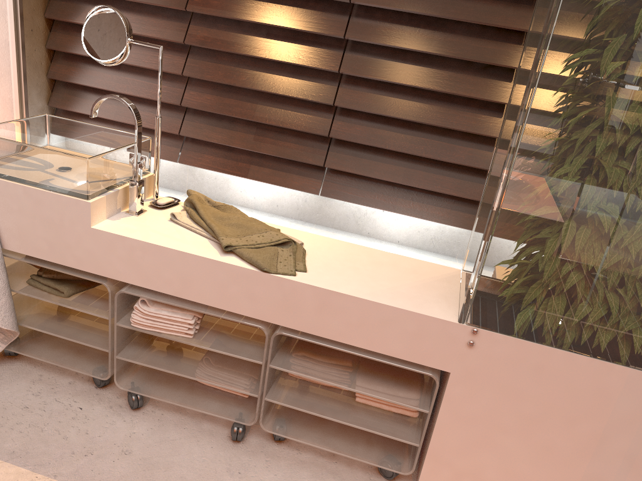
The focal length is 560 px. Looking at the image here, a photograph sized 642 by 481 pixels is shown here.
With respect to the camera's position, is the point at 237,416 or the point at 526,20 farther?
the point at 526,20

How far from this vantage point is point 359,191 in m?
3.47

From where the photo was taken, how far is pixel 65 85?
3781 mm

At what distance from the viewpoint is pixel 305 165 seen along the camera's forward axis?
140 inches

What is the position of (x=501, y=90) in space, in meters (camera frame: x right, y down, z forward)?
(0.99, -0.82, 3.05)

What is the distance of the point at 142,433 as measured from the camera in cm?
173

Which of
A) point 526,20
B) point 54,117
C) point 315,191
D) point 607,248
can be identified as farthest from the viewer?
point 315,191

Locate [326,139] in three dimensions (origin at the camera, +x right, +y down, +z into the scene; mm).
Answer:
(33, -628, 3451)

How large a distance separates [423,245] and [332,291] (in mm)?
2236

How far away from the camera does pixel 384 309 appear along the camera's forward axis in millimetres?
1468

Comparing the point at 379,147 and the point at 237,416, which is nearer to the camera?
the point at 237,416

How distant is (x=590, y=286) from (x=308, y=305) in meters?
0.70

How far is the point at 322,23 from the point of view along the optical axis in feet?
10.4

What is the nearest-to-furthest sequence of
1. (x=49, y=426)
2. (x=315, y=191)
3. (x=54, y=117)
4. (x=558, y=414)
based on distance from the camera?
(x=558, y=414) → (x=49, y=426) → (x=54, y=117) → (x=315, y=191)

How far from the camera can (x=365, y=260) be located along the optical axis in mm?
1701

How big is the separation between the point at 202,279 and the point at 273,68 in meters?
2.13

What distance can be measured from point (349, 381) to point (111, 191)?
0.91 meters

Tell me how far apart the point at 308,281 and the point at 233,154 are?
2281mm

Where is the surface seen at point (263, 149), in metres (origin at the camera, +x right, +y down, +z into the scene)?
(-0.37, -0.57, 3.50)

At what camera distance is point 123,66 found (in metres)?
3.63

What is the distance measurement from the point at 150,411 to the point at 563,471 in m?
1.26

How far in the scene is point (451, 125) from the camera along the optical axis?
3157 mm
